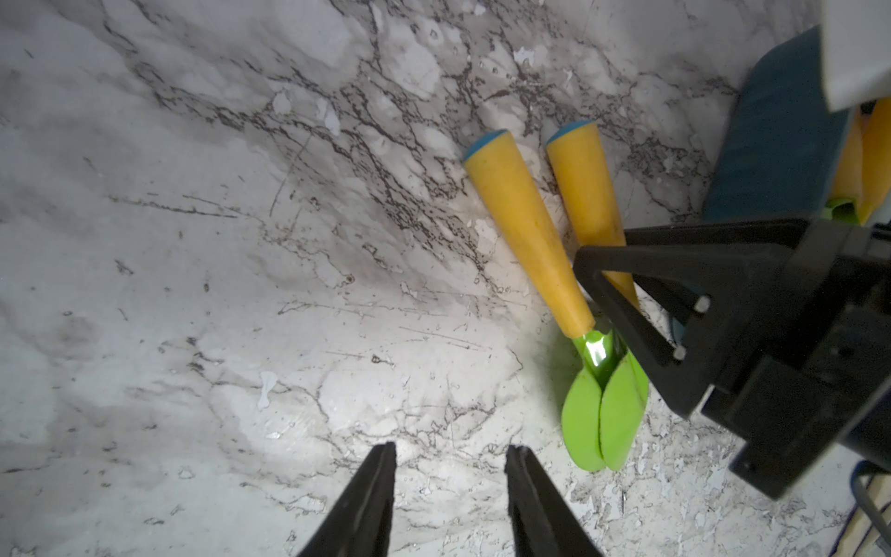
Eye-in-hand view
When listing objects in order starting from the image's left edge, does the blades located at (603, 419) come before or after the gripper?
after
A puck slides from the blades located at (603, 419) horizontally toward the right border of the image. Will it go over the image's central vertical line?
no
